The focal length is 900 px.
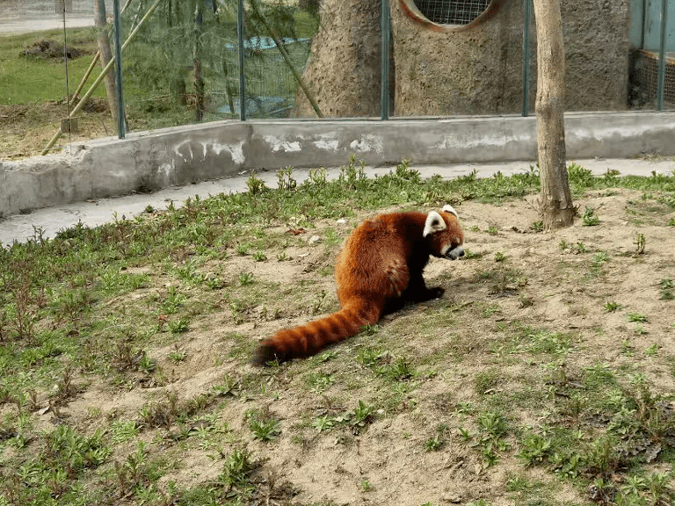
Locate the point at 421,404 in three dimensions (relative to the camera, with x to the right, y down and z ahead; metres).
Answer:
(0.53, 0.97, 5.72)

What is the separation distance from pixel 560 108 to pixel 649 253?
1896 mm

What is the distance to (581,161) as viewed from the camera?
13342 millimetres

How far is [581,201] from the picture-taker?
9827 millimetres

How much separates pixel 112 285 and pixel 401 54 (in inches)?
273

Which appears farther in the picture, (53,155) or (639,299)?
(53,155)

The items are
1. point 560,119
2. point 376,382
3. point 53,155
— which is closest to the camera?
point 376,382

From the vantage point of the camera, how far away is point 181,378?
22.3 ft

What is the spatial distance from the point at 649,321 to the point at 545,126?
10.1ft

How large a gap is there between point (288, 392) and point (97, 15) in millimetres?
8027

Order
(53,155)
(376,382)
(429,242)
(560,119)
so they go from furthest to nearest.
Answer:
(53,155)
(560,119)
(429,242)
(376,382)

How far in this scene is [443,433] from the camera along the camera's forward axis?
213 inches

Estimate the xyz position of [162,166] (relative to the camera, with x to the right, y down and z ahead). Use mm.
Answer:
(-2437, -1203, 12493)

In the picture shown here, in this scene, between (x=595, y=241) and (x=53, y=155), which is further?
(x=53, y=155)

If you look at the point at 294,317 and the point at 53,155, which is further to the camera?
the point at 53,155

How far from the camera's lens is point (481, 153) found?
44.4 ft

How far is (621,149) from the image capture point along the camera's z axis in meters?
13.5

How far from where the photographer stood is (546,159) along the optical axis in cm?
887

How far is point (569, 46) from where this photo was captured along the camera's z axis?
44.7ft

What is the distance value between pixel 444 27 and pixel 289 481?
10184 millimetres

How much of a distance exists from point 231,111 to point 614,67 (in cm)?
585

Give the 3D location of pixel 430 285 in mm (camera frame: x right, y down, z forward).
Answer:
(816, 290, 7910)

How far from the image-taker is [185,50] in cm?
1280
